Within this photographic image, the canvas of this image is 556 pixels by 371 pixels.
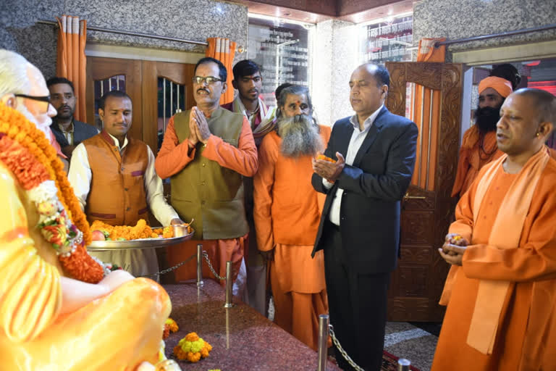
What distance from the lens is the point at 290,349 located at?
7.61 ft

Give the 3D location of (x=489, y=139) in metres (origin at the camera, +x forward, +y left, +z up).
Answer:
(4.26, -1.94, 0.42)

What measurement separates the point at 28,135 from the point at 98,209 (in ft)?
6.30

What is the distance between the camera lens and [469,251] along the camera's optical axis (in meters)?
2.27

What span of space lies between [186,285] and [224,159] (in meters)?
0.94

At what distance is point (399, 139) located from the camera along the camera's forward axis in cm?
285

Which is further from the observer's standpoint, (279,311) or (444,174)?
(444,174)

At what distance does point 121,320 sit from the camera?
4.63 feet

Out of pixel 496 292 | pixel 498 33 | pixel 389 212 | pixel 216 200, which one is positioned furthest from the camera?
pixel 498 33

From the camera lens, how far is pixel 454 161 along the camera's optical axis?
4.50 metres

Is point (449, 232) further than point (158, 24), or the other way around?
point (158, 24)

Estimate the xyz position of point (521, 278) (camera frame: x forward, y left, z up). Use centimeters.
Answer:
(211, -111, -42)

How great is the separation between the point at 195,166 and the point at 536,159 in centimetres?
223

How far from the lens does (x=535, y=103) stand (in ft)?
7.22

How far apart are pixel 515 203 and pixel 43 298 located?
2.01 meters

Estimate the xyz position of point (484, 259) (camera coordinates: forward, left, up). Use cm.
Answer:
(220, -99, -35)

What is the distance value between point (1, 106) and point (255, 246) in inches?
110

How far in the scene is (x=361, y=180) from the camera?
2.80 metres

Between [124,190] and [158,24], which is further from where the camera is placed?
[158,24]

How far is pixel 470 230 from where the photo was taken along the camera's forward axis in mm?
2480

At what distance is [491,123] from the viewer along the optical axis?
4.30 meters

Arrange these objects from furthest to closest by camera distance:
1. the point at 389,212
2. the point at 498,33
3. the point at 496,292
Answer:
1. the point at 498,33
2. the point at 389,212
3. the point at 496,292

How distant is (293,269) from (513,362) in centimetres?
184
